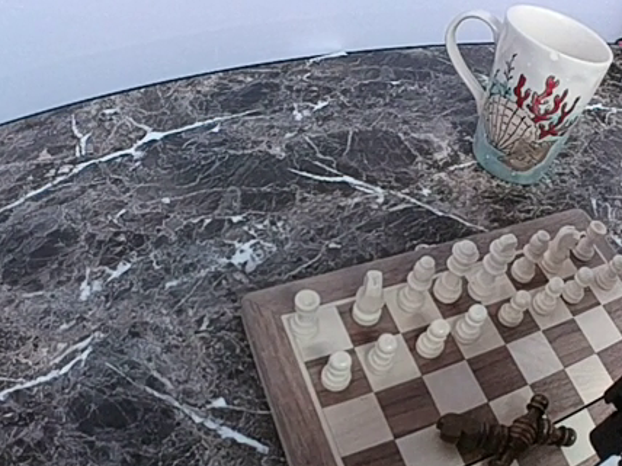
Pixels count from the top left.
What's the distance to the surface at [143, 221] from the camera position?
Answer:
14.5 inches.
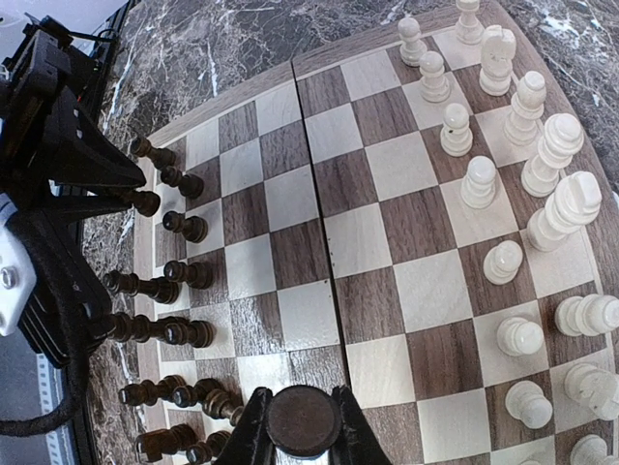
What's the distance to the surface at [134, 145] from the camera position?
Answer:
7.8 inches.
